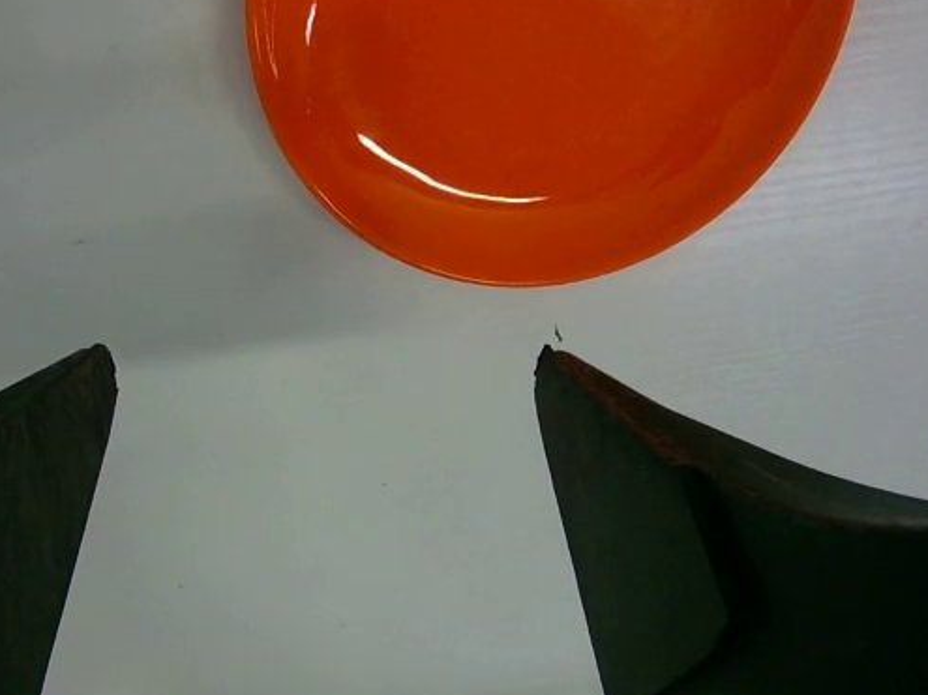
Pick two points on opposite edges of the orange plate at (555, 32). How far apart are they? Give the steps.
True size ≈ 15.5 cm
Edges: (250, 55), (837, 55)
Size in pixels = 837 - 250 = 587 px
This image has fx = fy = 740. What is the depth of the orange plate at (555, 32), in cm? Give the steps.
Depth = focal length · true size / size in pixels = 740 · 15.5 / 587 = 19.5 cm
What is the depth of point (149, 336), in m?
0.25
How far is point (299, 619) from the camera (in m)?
0.32
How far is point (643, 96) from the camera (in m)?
0.20
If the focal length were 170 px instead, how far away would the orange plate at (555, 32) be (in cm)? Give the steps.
Depth = focal length · true size / size in pixels = 170 · 15.5 / 587 = 4.5 cm
